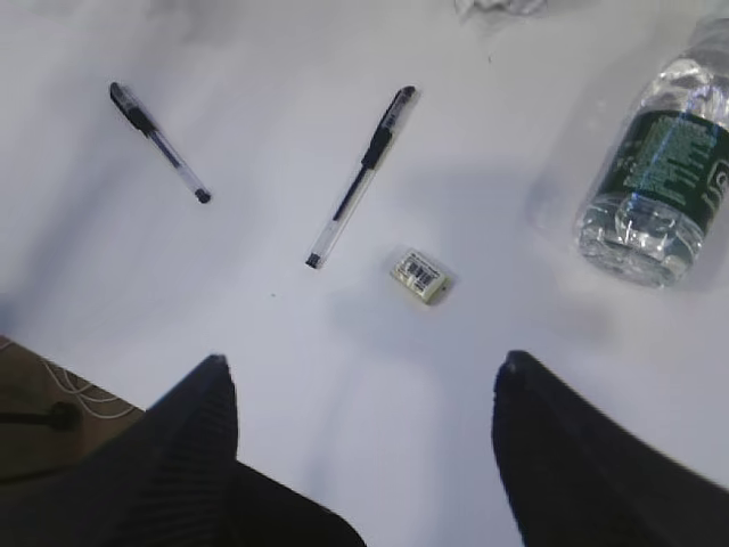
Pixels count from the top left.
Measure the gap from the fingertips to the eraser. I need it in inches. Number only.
9

